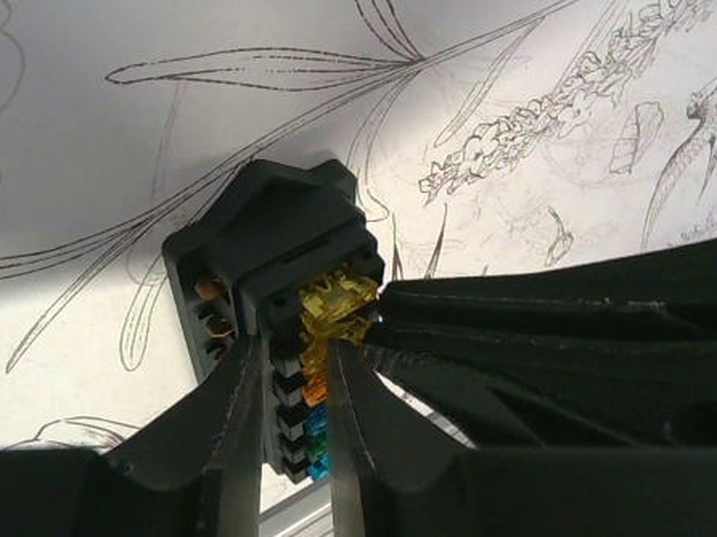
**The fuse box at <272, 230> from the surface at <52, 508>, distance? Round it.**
0.12 metres.

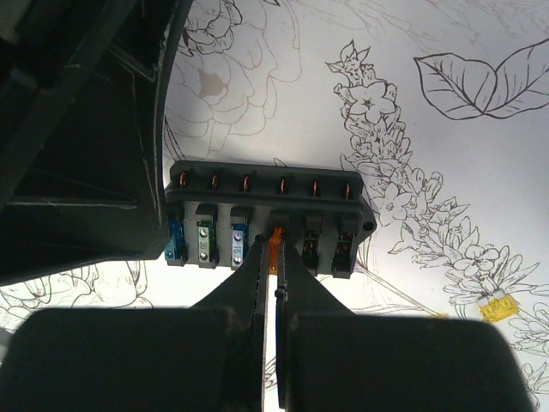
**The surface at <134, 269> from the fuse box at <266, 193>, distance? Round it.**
0.10 metres.

